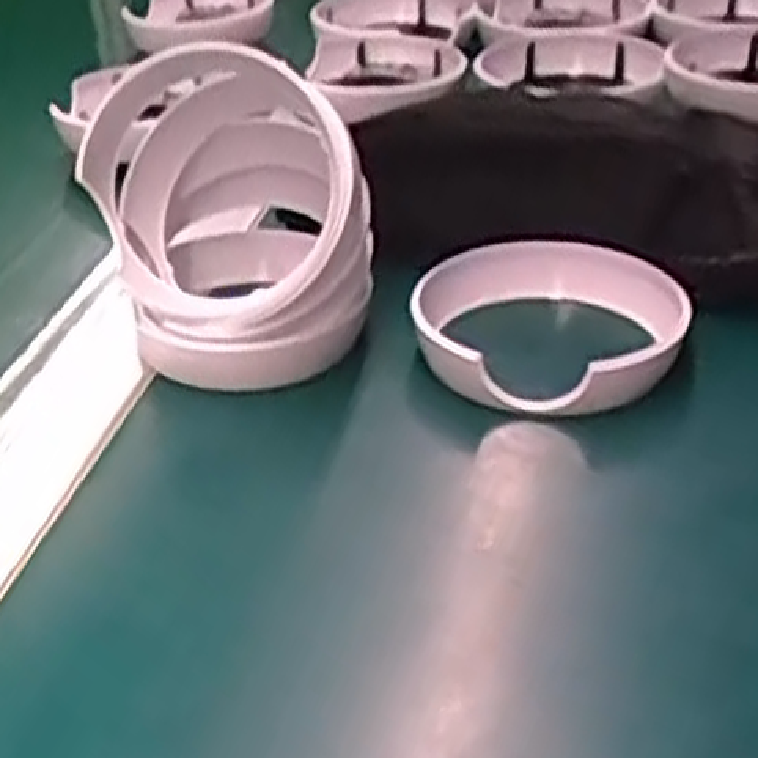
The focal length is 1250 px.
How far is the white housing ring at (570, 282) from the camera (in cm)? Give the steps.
Edge pixels: (412, 321), (692, 321)
Physical span ≈ 12.5 cm
Span in pixels = 692 − 412 = 280 px
Distance from the camera = focal length × physical span / span in pixels = 1250 × 12.5 / 280 = 55.8 cm
